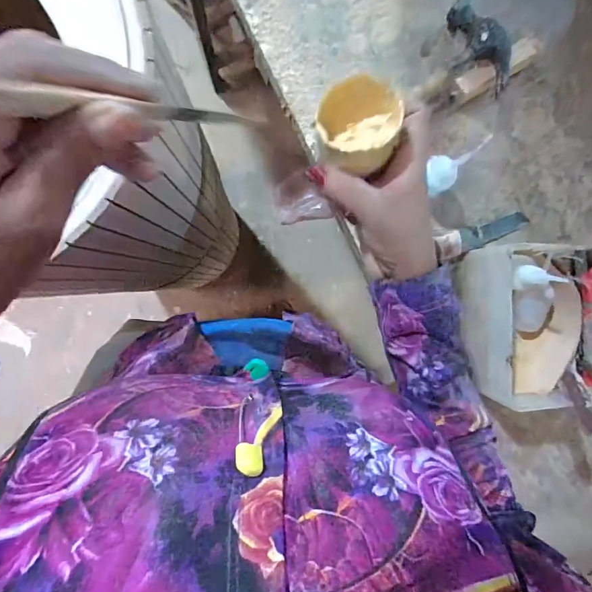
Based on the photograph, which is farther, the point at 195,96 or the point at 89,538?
the point at 195,96

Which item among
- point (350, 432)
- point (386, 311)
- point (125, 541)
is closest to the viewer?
point (125, 541)

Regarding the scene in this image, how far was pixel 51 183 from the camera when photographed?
0.16 meters

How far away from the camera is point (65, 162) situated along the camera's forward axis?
16.0 centimetres

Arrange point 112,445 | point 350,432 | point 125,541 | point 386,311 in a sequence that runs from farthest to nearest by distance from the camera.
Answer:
point 386,311, point 350,432, point 112,445, point 125,541

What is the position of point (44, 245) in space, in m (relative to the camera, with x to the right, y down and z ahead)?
(-0.105, -0.021, 0.173)

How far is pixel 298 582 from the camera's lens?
153 mm

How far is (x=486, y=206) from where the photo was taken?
45.1 centimetres

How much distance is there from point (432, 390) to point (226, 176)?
1.11 meters

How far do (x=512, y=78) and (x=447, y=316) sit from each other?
31.9cm

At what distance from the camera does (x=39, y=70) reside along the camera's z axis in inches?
5.70

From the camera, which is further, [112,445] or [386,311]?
[386,311]

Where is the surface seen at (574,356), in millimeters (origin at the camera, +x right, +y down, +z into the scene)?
(279, 60, 406)

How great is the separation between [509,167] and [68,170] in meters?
0.44

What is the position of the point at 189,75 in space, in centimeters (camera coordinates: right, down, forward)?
(-29.9, -61.9, 115.2)

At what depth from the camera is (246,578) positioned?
0.15 m

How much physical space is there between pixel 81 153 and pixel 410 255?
0.667 feet

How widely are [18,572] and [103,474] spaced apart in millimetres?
40

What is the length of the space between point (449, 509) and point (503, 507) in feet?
0.46

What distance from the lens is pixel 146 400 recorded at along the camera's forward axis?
8.28 inches

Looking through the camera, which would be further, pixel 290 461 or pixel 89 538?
pixel 290 461

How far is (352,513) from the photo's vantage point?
177 mm

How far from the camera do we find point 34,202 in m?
0.16
